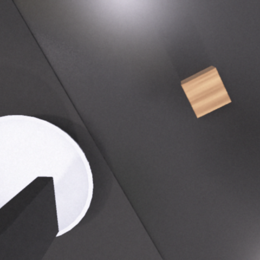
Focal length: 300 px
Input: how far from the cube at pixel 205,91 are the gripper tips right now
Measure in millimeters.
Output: 118 mm
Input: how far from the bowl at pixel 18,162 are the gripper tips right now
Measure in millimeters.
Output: 187 mm
